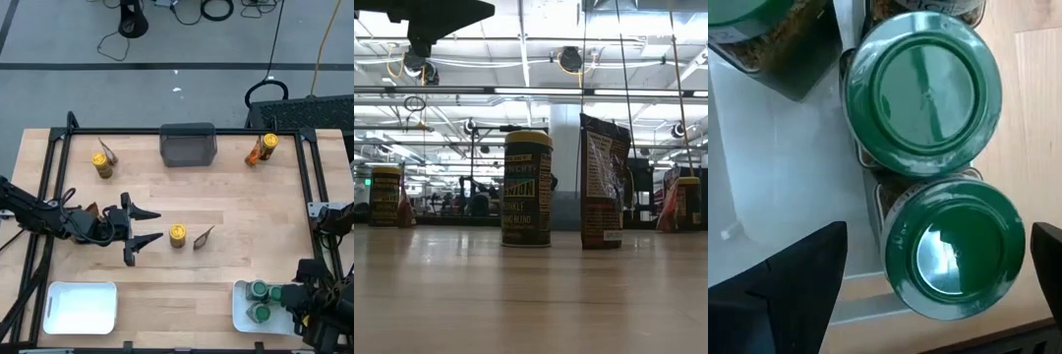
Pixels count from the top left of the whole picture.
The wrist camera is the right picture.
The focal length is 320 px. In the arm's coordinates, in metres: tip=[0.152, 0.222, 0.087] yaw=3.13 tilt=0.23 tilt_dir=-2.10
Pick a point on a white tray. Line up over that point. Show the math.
White tray: pixel (780, 197)
Where the gripper would land: (939, 232)
Gap right in the image ≈ -0.077 m
Gap up in the image ≈ -0.006 m, ignoring height (the point only appears above the landing spot because of the viewpoint)
Image right, in the arm's axes = (cos(yaw), sin(yaw)) = (cos(3.13), sin(3.13)) = (-1.000, 0.012)
Image up, in the arm's axes = (-sin(yaw), cos(yaw)) = (-0.012, -1.000)
Move = gap right · image right + gap up · image up = -0.077 · (-1.000, 0.012) + (-0.006) · (-0.012, -1.000) = (0.077, 0.005) m
Goal = tip + move = (0.152, 0.222) + (0.077, 0.005) = (0.229, 0.227) m
Distance to move = √(0.077² + 0.005²) = 0.077 m
Lined up before the move (within 0.02 m)? 0.077 ≥ 0.02, so no
